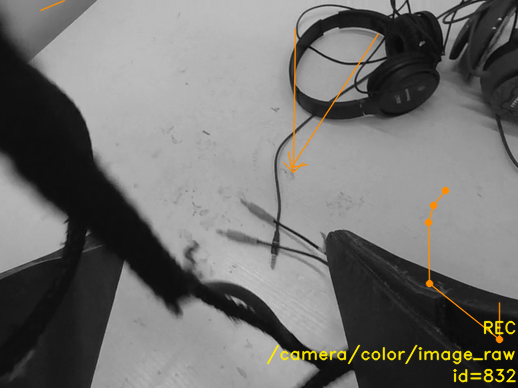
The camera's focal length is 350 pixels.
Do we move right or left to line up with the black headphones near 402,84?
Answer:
right
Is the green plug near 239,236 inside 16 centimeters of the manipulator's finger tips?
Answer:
no
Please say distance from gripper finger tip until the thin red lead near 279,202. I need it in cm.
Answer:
23.9 centimeters
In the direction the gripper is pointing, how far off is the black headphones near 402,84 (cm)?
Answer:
23.1 centimeters
